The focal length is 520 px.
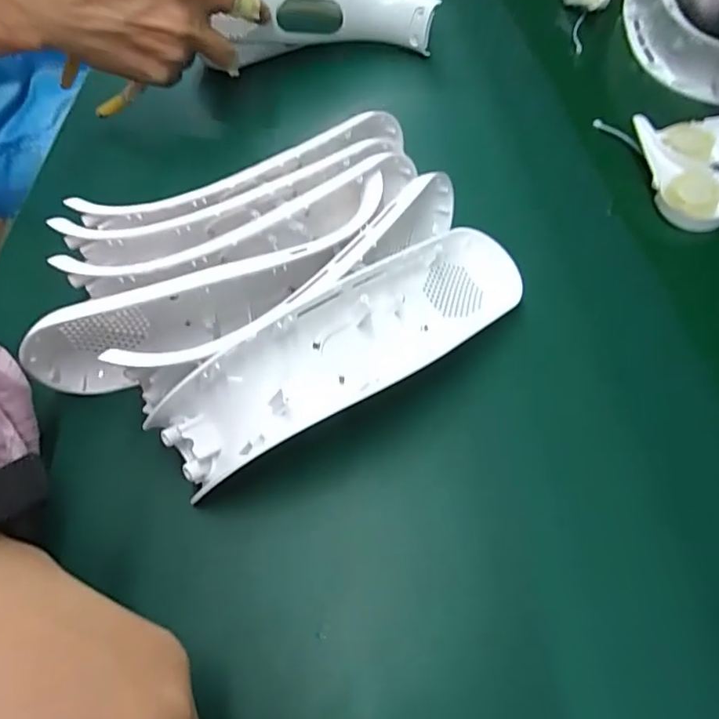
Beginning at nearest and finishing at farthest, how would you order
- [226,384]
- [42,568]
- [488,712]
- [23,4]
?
[42,568] → [226,384] → [23,4] → [488,712]

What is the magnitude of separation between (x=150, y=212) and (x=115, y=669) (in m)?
0.217

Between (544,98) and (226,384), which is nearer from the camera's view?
(226,384)

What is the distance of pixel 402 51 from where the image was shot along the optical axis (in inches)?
18.02

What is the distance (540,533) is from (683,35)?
41.0cm

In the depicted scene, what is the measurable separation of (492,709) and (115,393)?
0.324 meters

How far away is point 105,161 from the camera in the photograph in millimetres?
402

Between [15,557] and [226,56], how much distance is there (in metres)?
0.361

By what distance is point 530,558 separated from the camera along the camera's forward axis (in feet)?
1.314

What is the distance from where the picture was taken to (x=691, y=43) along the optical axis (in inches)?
15.90

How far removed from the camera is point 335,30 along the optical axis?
0.444 m

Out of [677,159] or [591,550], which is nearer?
[677,159]

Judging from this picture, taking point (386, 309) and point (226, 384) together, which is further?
point (386, 309)

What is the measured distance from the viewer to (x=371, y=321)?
24.8cm

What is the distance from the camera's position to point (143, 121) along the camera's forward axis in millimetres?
408

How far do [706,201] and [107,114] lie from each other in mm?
428

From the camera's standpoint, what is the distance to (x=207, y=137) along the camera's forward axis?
16.14 inches

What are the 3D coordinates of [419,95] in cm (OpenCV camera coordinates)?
(5.0, -22.1, 43.2)

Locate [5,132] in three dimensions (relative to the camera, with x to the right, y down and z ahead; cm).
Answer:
(-42.0, -27.0, 62.9)

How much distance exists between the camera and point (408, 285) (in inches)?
10.25

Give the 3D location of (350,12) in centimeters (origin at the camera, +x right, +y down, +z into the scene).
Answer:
(-0.8, -29.3, 43.6)

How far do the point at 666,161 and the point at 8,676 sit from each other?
416 mm

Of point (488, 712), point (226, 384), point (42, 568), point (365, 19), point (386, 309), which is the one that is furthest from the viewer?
point (365, 19)
